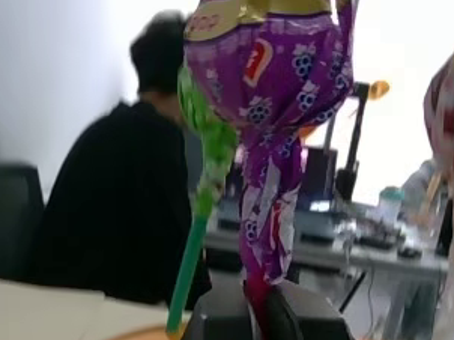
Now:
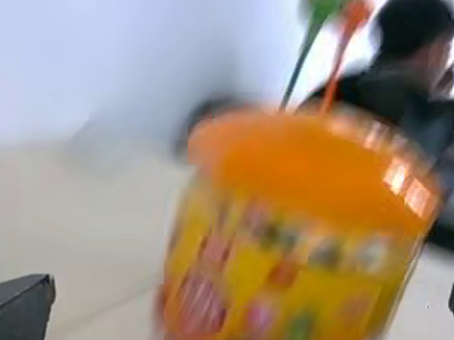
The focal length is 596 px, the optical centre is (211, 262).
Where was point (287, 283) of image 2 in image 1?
out of view
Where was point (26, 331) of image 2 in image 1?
on the gripper
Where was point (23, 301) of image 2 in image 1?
on the gripper
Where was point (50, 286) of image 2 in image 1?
on the gripper
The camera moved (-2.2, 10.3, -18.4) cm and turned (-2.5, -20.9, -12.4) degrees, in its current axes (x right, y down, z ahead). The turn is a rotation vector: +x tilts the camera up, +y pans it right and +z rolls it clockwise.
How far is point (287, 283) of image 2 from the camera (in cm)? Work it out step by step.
Same point in image 1: out of view, so can't triangulate
Depth by eye: about 28.2 cm
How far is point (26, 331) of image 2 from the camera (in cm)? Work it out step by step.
Same point in image 1: it moves with the camera, so can't triangulate
Depth by eye: about 8.9 cm
